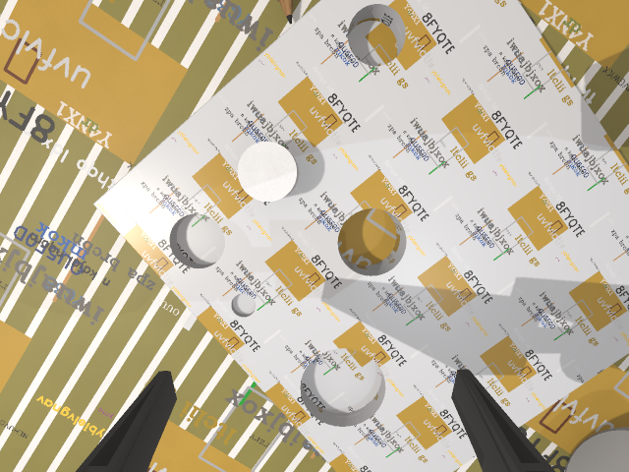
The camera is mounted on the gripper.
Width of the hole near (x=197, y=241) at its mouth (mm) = 26
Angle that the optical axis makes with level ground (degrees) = 81
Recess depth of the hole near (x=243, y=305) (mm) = 4
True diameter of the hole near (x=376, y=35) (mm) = 24
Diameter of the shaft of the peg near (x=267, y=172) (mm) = 24
